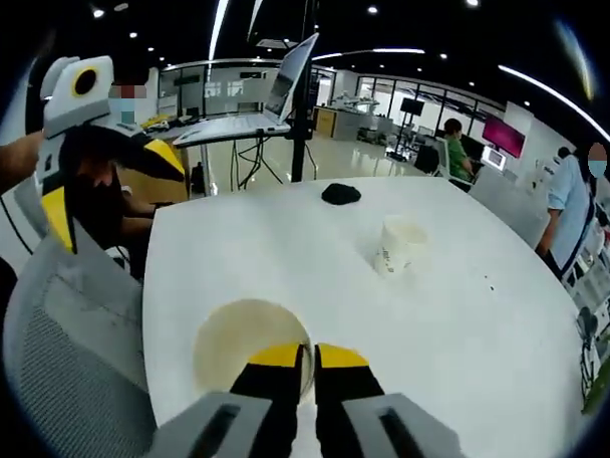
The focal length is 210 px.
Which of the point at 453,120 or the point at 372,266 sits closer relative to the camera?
the point at 372,266

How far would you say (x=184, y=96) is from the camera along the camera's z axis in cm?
445.2

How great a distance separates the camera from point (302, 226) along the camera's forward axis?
1.325ft

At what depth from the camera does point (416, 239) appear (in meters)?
0.271

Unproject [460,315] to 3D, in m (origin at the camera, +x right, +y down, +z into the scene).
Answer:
(0.256, 0.139, 0.255)

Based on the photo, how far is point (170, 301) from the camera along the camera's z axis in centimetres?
23.3

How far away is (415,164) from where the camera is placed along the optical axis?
11.115 ft

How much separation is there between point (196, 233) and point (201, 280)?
0.389 feet

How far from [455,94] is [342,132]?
3023 mm

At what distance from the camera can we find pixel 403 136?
4148 millimetres

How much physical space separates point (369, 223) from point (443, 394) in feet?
1.177

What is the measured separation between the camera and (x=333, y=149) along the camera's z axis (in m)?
3.778

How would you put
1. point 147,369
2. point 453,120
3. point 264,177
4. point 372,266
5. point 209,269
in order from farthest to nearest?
point 264,177
point 453,120
point 372,266
point 209,269
point 147,369

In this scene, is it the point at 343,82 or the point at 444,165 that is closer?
the point at 444,165

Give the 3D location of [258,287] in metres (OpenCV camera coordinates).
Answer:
(-0.064, 0.080, 0.277)

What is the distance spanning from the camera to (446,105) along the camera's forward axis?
11.285 feet

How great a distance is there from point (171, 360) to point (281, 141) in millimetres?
4136

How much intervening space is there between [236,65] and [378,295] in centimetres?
649.3

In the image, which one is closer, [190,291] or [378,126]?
[190,291]

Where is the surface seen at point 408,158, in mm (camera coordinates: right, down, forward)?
(2206, -1540, 3934)

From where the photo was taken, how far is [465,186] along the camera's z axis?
154.6 centimetres

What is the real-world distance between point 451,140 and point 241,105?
5.451 meters

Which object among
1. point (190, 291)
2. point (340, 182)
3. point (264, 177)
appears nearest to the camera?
point (190, 291)
